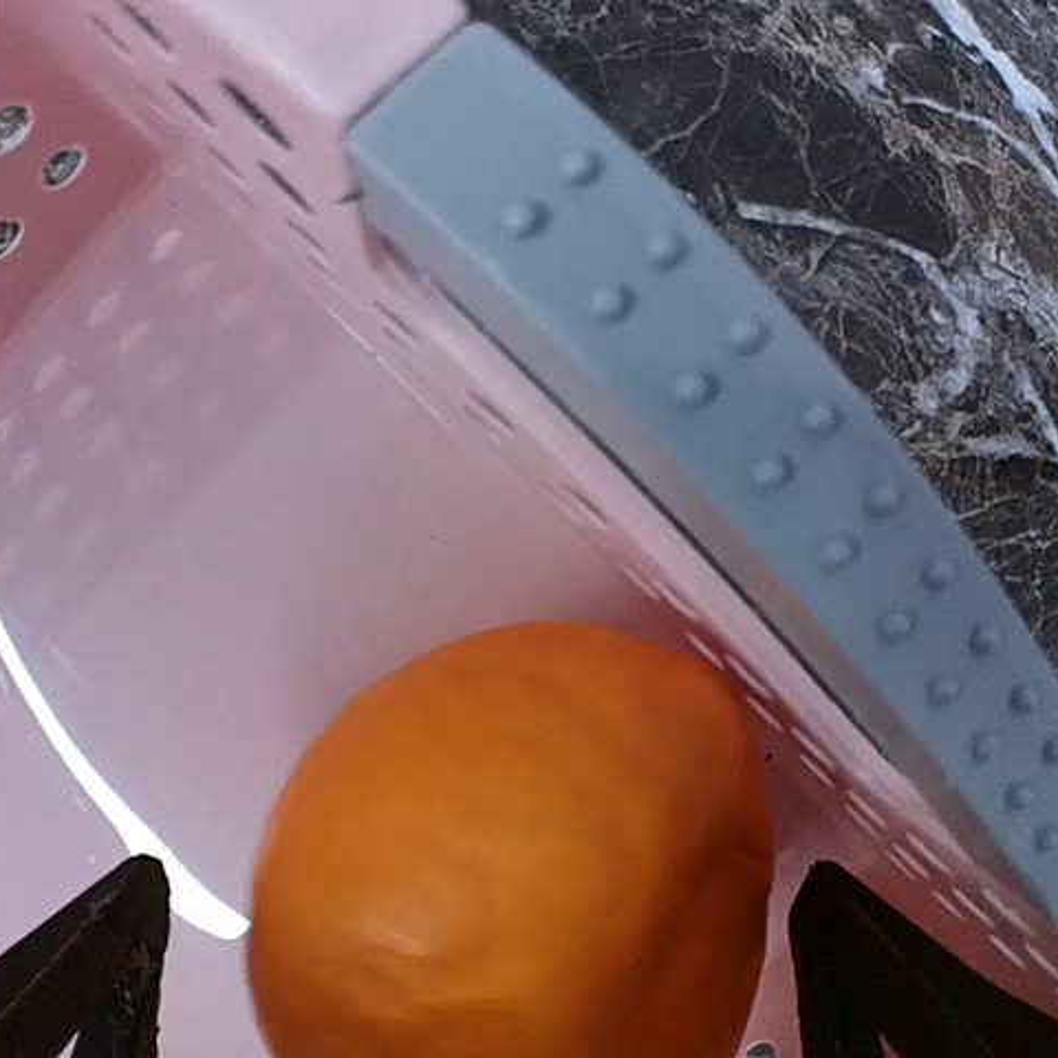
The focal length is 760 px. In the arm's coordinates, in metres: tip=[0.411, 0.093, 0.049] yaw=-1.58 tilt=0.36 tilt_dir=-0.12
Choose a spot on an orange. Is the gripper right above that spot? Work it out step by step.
Orange: at (512, 849)
Where the gripper would land: (482, 913)
Gap right in the image ≈ 0.003 m
Gap up in the image ≈ 0.018 m
Image right, in the arm's axes = (cos(yaw), sin(yaw)) = (cos(-1.58), sin(-1.58)) = (-0.009, -1.000)
Image up, in the arm's axes = (-sin(yaw), cos(yaw)) = (1.000, -0.009)
Move = gap right × image right + gap up × image up = 0.003 × (-0.009, -1.000) + 0.018 × (1.000, -0.009) = (0.018, -0.003) m
New position = tip + move = (0.411, 0.093) + (0.018, -0.003) = (0.429, 0.090) m
Distance to move = √(0.018² + (-0.003)²) = 0.018 m
Lined up (within 0.02 m)? 0.018 < 0.02, so yes
